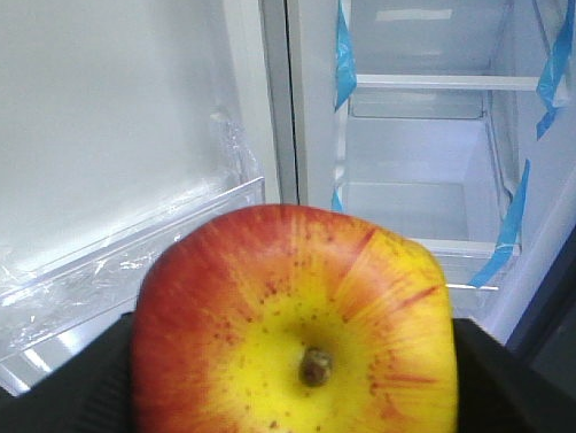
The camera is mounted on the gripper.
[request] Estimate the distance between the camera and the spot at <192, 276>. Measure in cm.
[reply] 10
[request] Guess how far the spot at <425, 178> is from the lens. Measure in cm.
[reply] 124
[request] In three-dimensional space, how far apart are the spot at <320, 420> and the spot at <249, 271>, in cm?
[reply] 3
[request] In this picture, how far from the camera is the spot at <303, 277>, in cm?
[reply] 10
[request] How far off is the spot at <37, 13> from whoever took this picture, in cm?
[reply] 38
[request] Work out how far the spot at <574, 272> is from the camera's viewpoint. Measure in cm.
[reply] 77
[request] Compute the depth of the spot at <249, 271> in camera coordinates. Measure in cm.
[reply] 10
